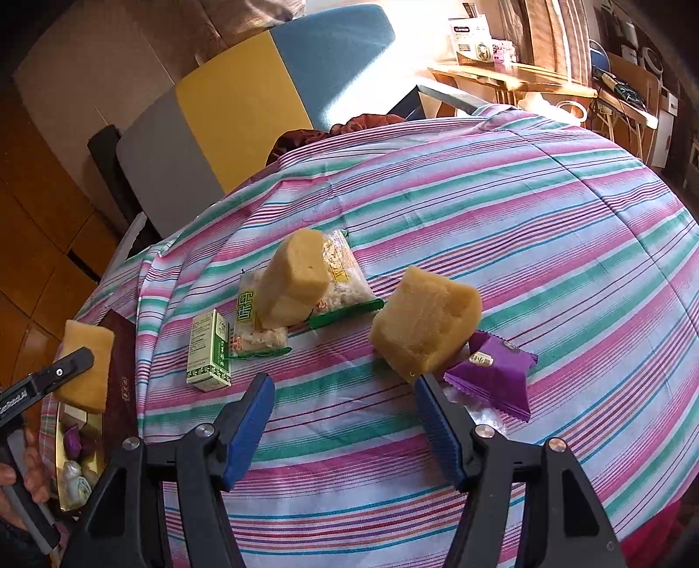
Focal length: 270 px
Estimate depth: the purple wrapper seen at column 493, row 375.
0.129 metres
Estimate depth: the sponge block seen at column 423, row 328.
0.162 metres
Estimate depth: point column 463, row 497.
0.122 metres
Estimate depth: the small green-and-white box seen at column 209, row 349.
0.212 metres
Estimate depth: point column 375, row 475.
0.149 metres
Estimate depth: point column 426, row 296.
0.172 metres
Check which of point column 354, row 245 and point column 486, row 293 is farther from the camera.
point column 354, row 245
